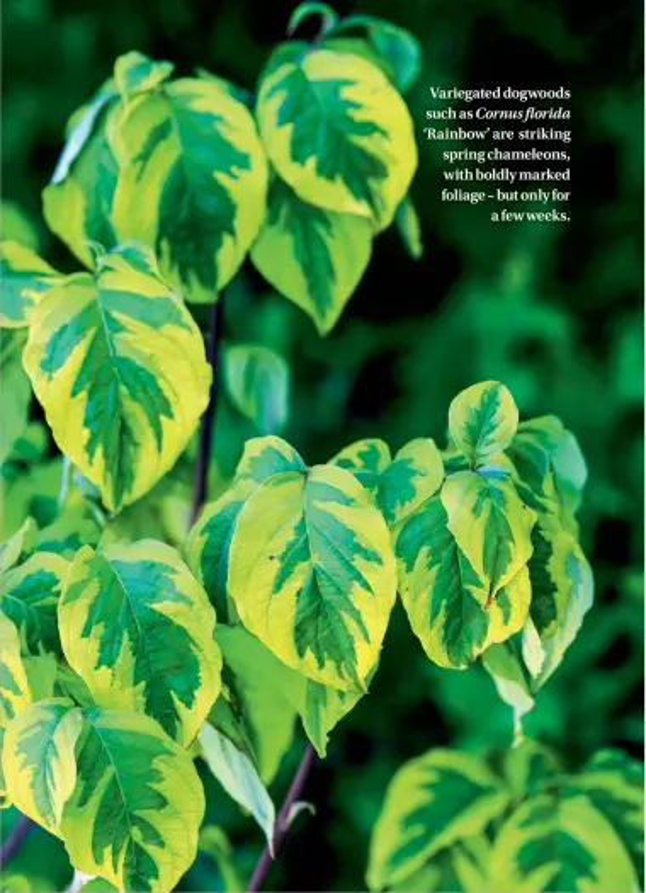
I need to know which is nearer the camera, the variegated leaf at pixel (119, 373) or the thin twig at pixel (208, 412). The variegated leaf is closer to the camera.
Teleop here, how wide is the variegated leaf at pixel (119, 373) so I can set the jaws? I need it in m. I'd estimate 0.060 m.
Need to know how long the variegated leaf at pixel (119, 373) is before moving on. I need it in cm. Estimated 8.4 cm.
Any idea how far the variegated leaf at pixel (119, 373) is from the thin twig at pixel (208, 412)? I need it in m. Straight line: 0.109 m.
